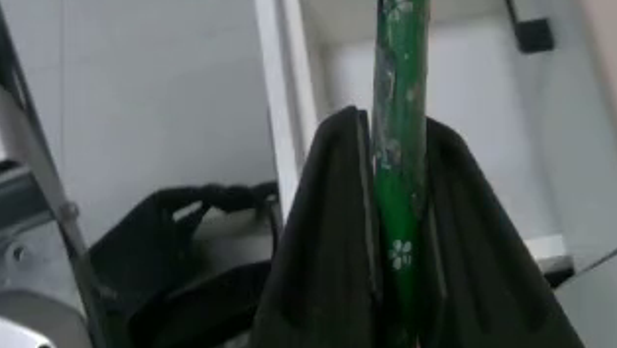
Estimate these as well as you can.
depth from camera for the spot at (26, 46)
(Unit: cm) Somewhere near 143.5 cm.
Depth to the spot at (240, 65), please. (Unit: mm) 1278 mm or so.
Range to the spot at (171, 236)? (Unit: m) Approximately 0.884 m.
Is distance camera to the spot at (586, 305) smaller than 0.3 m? no
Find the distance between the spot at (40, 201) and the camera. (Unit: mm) The depth is 366 mm.
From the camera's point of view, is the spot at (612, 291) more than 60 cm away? no
